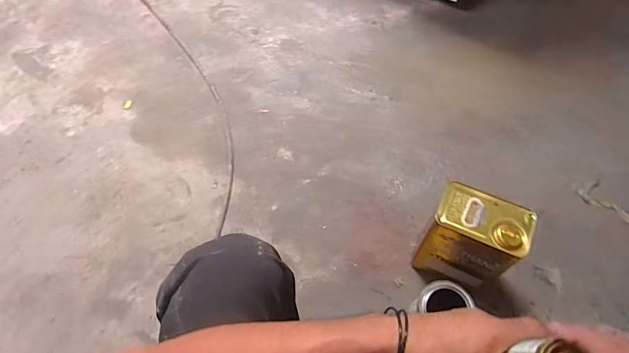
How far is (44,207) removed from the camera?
100.5 cm

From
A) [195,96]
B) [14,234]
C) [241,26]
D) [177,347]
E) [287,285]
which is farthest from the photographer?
[241,26]

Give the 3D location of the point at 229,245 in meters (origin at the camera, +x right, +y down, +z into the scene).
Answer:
(-0.098, 0.079, 0.445)

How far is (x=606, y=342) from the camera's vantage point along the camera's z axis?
0.977 feet

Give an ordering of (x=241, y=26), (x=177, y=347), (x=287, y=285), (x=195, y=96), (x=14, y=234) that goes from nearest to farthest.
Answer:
(x=177, y=347)
(x=287, y=285)
(x=14, y=234)
(x=195, y=96)
(x=241, y=26)

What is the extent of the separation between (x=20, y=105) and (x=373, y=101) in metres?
1.067

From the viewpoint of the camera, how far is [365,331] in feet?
1.165

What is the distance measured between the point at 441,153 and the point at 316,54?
1.702 feet

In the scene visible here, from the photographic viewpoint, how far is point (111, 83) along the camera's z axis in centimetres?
121.3

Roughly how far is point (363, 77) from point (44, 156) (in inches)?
37.26

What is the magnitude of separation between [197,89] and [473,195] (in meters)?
0.846

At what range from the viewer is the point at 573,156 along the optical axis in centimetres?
105.2

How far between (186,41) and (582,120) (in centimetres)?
120.1

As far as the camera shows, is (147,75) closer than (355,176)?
No

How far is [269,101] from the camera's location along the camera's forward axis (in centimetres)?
116.3

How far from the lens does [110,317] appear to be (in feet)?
2.863

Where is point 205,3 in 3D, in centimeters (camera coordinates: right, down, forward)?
(-38.2, -60.9, 136.4)

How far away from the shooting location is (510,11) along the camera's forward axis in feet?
4.009

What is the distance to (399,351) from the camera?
0.345m

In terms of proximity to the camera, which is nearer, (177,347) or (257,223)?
(177,347)

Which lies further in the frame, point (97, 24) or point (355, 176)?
point (97, 24)

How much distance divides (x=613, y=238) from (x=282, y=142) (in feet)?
2.708

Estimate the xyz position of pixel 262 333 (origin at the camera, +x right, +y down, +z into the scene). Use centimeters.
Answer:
(-4.7, 14.1, 35.0)
